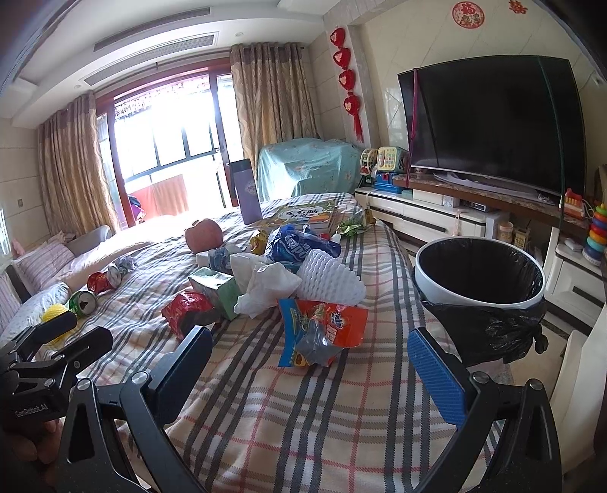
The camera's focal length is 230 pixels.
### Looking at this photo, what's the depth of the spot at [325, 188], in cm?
185.1 centimeters.

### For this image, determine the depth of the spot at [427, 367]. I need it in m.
0.081 meters.

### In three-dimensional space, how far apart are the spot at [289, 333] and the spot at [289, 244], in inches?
5.5 inches.

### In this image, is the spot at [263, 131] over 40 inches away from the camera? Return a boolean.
True

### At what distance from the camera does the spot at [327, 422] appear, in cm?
15.0 centimeters.

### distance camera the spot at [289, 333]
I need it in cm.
20.5 centimeters.

